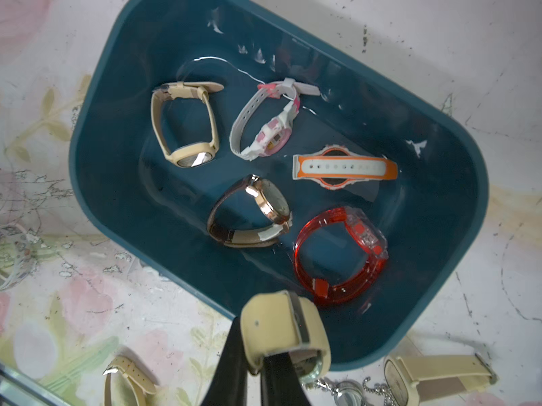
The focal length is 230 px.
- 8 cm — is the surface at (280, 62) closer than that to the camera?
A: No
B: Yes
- A
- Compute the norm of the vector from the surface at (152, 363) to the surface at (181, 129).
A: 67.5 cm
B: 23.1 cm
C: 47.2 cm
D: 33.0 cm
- B
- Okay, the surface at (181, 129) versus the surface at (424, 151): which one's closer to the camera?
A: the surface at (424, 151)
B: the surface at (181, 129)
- A
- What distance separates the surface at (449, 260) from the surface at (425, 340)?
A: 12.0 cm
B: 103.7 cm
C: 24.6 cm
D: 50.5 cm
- A
